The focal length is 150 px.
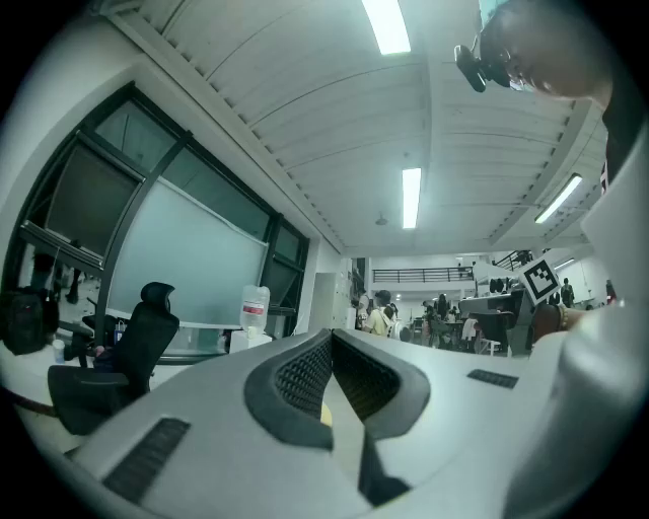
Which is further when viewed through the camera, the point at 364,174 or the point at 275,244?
the point at 275,244

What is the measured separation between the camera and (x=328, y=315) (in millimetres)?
2405

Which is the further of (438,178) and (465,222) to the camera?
(465,222)

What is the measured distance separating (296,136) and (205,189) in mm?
1171

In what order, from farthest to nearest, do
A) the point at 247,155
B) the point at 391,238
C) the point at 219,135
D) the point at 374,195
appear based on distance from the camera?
1. the point at 391,238
2. the point at 374,195
3. the point at 247,155
4. the point at 219,135

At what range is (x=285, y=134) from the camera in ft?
4.518

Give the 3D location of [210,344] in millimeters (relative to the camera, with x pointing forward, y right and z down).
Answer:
(1456, -1420, 1073)

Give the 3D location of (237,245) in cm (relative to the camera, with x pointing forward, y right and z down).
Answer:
(173.6, -109.6, -13.6)

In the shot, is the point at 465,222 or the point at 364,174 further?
the point at 465,222

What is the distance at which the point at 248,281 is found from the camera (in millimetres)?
1884

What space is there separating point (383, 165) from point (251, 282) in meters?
2.242

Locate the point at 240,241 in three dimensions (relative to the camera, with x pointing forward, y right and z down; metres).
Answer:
(1.779, -1.080, -0.190)

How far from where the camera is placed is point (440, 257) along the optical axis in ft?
19.996

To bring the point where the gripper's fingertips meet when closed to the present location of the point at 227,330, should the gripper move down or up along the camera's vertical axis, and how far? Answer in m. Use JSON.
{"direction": "down", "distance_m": 0.962}

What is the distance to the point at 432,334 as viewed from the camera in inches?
142.67

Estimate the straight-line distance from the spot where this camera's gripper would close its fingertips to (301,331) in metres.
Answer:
2.680

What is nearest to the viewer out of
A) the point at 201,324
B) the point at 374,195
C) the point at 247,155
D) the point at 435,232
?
the point at 201,324

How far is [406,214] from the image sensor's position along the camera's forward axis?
1.912m

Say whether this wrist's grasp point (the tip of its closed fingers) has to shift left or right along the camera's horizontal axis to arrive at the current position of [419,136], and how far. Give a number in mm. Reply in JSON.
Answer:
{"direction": "right", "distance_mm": 928}

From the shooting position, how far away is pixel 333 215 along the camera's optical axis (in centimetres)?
276.9

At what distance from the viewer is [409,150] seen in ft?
4.420

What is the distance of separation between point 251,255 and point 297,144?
1504 mm

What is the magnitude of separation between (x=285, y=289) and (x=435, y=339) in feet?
14.124

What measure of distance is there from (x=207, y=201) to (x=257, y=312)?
4.408 ft

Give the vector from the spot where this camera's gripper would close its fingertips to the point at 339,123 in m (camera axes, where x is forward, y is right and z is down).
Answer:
(1.106, 0.117, -1.368)

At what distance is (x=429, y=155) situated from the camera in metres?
1.239

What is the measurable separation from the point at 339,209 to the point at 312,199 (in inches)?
19.22
